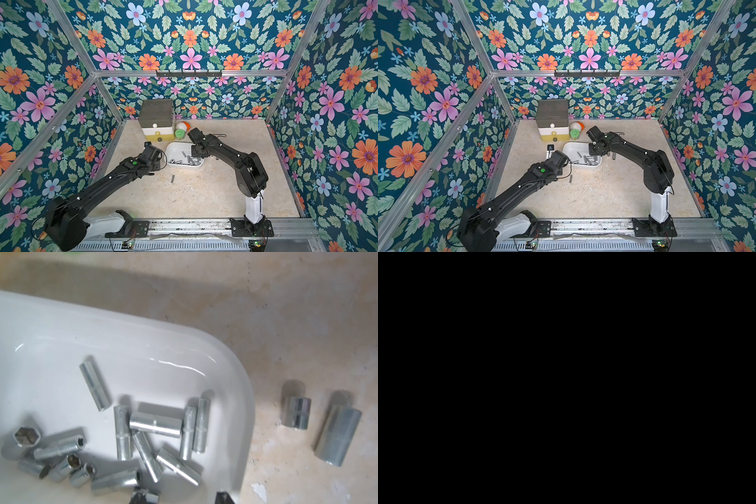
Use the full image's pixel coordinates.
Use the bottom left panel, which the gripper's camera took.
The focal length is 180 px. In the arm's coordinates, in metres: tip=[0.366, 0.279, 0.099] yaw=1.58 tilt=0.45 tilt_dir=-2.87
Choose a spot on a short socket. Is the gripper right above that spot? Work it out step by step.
Short socket: pixel (153, 502)
Spot straight below the gripper: (185, 453)
Error right in the picture ≈ -0.029 m
Error up in the picture ≈ -0.044 m
Picture right, in the arm's axes = (cos(yaw), sin(yaw)) = (cos(1.58), sin(1.58)) = (-0.009, 1.000)
Picture up, in the arm's axes = (-sin(yaw), cos(yaw)) = (-1.000, -0.009)
Move = error right × picture right + error up × picture up = -0.029 × (-0.009, 1.000) + (-0.044) × (-1.000, -0.009) = (0.044, -0.029) m
Target = tip + move = (0.366, 0.279) + (0.044, -0.029) = (0.410, 0.250) m
Length of the move = √(0.044² + (-0.029)²) = 0.053 m
Lined up (within 0.02 m)? 0.053 ≥ 0.02, so no
